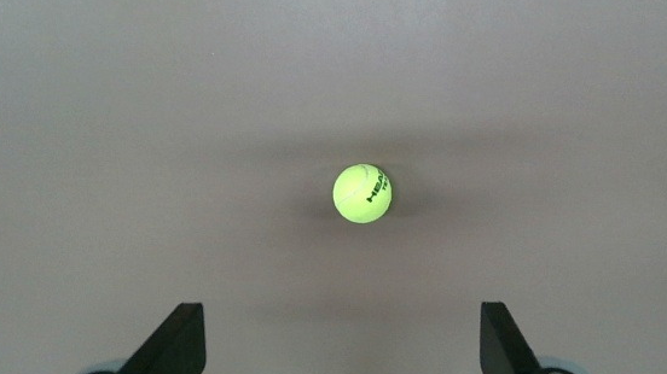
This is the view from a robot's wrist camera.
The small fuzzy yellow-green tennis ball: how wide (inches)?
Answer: ~2.3 inches
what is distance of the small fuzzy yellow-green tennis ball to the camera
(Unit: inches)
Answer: ~18.9 inches
